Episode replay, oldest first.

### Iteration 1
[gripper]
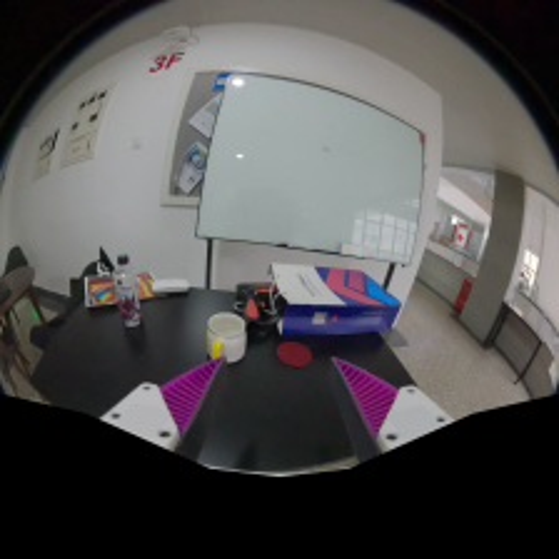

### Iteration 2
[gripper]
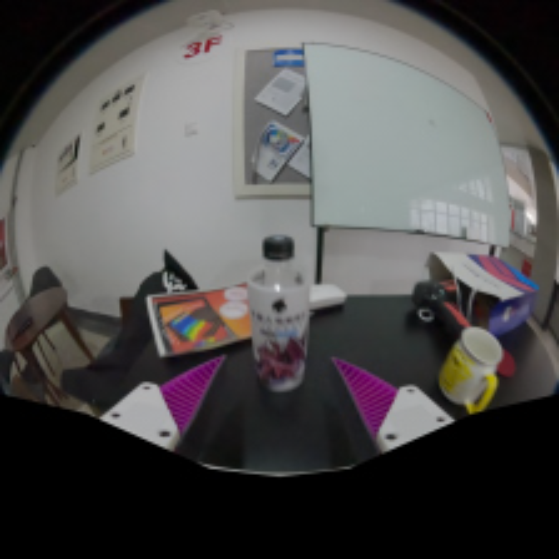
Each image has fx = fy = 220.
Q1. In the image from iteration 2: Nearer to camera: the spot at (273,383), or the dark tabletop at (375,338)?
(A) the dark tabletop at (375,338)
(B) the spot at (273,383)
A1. B

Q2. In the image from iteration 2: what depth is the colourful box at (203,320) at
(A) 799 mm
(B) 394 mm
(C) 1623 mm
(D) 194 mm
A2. B

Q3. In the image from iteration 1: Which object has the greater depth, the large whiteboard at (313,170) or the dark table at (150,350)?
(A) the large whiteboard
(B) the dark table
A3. A

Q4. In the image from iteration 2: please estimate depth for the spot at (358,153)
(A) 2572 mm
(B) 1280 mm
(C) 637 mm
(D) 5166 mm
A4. C

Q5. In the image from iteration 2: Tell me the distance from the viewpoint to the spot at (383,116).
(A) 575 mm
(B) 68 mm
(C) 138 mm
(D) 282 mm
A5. A

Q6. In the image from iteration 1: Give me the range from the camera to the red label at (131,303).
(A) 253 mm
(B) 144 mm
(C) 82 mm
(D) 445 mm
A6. D

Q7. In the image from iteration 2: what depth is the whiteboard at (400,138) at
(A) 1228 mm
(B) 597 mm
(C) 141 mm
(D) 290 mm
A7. B

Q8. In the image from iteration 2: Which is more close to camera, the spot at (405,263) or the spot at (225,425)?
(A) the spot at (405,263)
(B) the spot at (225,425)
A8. B

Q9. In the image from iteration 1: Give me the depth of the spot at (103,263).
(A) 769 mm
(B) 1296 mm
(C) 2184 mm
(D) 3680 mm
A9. A

